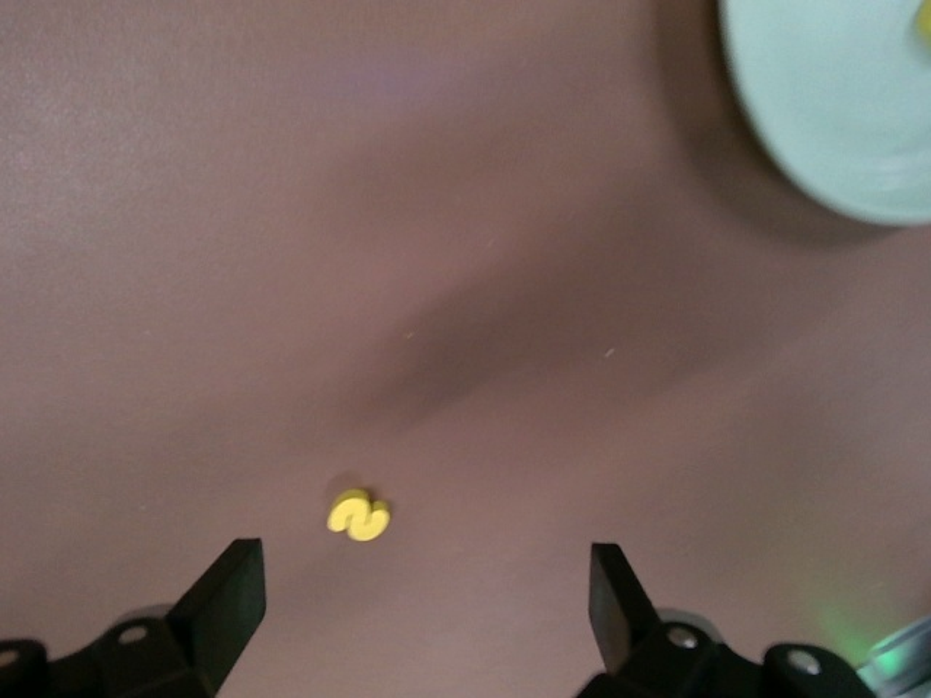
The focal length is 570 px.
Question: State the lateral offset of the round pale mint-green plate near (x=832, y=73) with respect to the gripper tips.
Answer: right: 15.4 centimetres

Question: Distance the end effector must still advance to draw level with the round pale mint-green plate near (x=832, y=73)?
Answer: 7.2 centimetres

